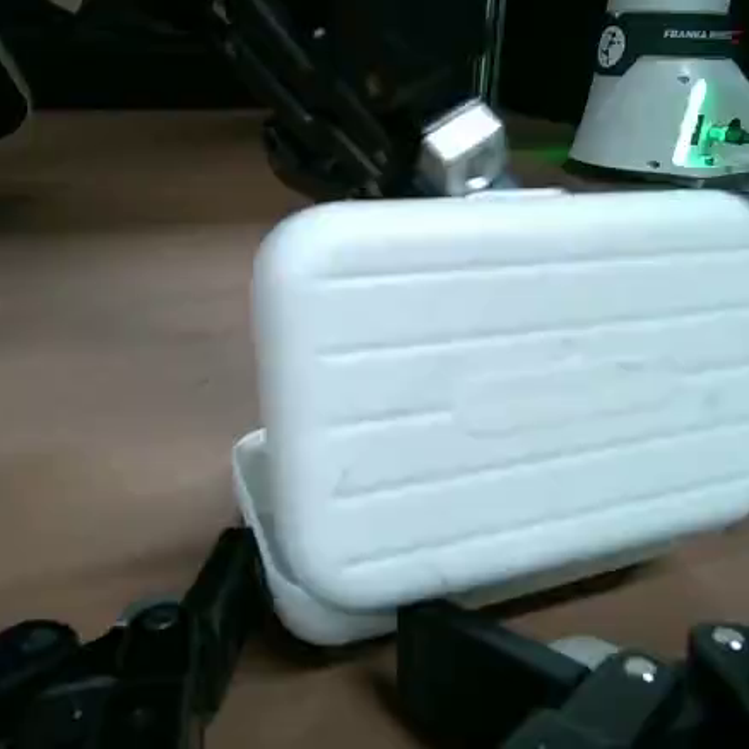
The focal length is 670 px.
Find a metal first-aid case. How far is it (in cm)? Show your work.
Location: (515, 385)
Edge pixels: (493, 194), (519, 578)
Apparent size = √((519 − 493)² + (578 − 194)²) = 385 px
Real size ≈ 7.0 cm
Depth = focal length × real size / apparent size = 670 × 7.0 / 385 = 12.2 cm
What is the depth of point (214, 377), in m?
0.262
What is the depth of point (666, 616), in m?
0.158
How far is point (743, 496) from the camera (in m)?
0.133
